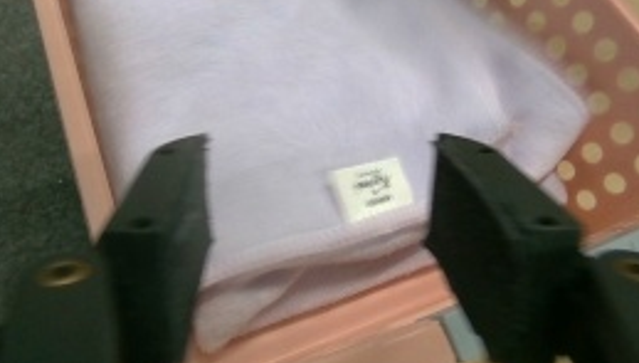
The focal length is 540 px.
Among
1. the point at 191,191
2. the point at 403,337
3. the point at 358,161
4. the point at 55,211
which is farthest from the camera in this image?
the point at 55,211

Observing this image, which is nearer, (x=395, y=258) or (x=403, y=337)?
(x=403, y=337)

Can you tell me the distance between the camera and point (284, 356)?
18.7 cm

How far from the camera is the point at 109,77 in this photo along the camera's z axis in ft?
0.61

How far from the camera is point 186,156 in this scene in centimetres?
9.5

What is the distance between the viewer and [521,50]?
0.24m

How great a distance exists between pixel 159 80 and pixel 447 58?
0.12m

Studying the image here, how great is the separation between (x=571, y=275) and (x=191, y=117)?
13.9cm

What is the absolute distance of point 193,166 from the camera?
0.09 metres

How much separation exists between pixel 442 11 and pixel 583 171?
93 millimetres

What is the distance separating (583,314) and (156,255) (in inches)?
2.21

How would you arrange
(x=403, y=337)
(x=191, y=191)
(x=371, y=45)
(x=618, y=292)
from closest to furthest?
(x=618, y=292) < (x=191, y=191) < (x=403, y=337) < (x=371, y=45)

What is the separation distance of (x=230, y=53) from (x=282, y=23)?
0.03m

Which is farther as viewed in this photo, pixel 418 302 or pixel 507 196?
pixel 418 302

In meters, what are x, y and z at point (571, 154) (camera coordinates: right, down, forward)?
(0.107, -0.012, 0.240)

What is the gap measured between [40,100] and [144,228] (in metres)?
0.98

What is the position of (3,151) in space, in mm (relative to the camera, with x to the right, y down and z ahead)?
(-529, -49, 848)

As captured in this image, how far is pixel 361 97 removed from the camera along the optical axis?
0.699ft

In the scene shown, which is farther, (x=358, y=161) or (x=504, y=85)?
(x=504, y=85)

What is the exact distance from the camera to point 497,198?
0.08 meters

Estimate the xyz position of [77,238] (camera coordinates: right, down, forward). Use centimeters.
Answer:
(-38.6, 9.1, 82.8)

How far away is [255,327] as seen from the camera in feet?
0.60

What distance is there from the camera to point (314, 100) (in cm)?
20.6
